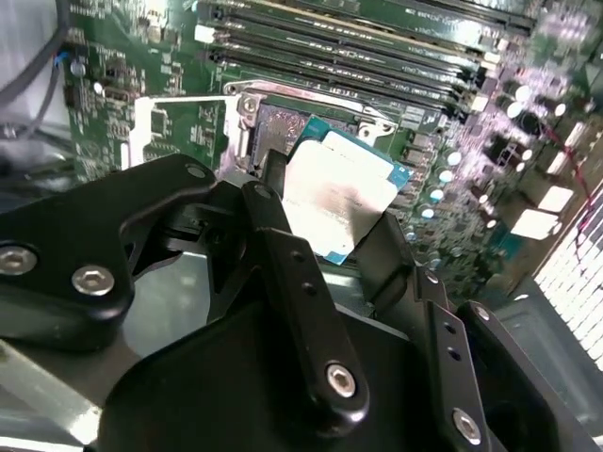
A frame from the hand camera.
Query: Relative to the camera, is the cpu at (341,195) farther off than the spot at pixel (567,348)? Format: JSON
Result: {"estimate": false}
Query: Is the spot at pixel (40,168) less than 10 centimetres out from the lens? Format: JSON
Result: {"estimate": false}
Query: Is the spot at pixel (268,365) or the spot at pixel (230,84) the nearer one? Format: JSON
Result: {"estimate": "spot at pixel (268,365)"}
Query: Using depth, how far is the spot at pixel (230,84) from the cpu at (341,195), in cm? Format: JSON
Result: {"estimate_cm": 11.2}
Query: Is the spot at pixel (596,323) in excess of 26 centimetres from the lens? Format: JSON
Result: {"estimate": false}
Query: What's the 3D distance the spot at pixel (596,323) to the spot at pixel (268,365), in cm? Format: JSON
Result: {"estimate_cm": 20.2}
